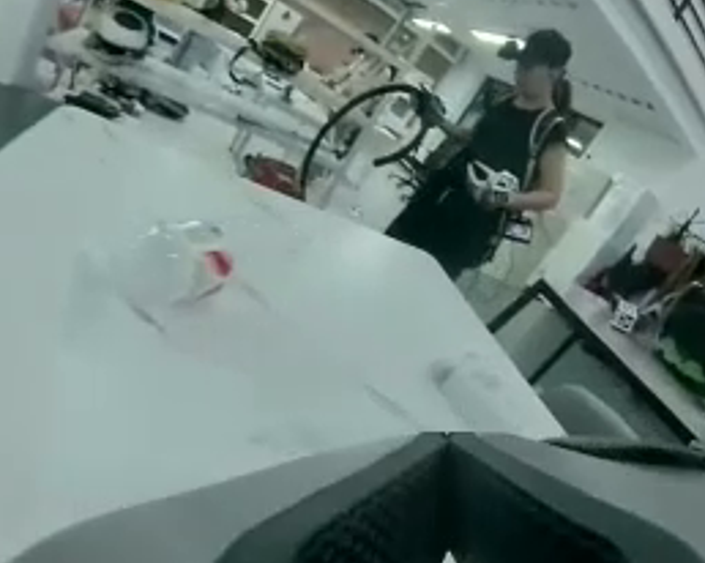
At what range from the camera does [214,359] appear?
1.096 feet

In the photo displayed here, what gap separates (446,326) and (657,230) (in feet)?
12.979

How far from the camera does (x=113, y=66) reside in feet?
6.391

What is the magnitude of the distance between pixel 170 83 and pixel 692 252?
4.300 m

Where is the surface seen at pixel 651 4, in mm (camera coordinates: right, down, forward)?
(2154, -2060, 2136)

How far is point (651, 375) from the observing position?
1.051 m

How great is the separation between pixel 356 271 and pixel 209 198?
0.227 meters

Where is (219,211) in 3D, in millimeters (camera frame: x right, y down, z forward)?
(-172, -87, 530)

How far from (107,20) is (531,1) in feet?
12.029

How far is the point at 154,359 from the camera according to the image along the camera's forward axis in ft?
0.991

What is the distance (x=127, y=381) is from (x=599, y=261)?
14.632ft

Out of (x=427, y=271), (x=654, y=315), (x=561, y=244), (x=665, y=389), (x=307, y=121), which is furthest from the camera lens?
(x=561, y=244)

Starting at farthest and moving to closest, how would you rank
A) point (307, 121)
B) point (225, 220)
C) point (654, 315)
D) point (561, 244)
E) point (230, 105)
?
point (561, 244) > point (307, 121) > point (230, 105) > point (654, 315) > point (225, 220)

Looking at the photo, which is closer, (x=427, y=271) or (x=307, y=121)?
(x=427, y=271)

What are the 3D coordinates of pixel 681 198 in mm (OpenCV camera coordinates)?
(3350, -804, 3342)

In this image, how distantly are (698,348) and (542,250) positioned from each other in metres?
3.488

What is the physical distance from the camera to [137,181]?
479 millimetres

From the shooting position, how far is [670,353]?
1179 mm

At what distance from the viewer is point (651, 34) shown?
7.703 feet

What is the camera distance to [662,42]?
2369mm

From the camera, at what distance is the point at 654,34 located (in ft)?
7.675

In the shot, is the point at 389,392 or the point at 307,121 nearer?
the point at 389,392

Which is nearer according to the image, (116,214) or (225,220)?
(116,214)
